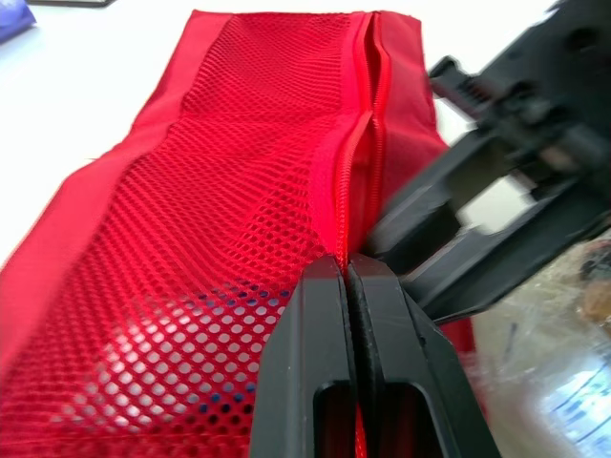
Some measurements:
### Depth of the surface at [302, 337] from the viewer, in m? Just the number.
0.063

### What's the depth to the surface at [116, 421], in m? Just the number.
0.097

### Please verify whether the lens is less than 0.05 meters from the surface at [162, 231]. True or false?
False.

